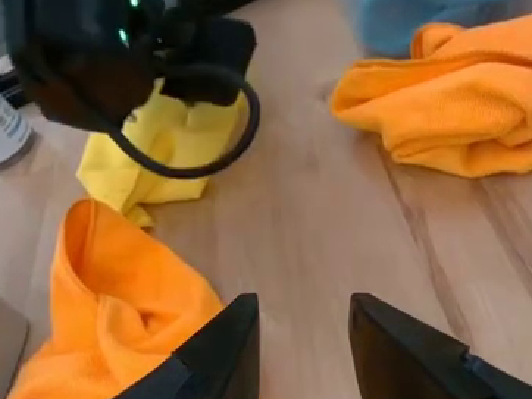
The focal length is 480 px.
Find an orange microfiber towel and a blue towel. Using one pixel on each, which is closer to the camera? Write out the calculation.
Orange microfiber towel: at (469, 106), depth ~ 29.5 cm
Blue towel: at (394, 0), depth ~ 37.0 cm
Depths: 29.5 < 37.0
Closer: orange microfiber towel
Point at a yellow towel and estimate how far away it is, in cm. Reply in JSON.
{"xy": [181, 134], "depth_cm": 40.1}
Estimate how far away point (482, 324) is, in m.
0.28
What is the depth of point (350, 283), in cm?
32.1
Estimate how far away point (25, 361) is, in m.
0.39
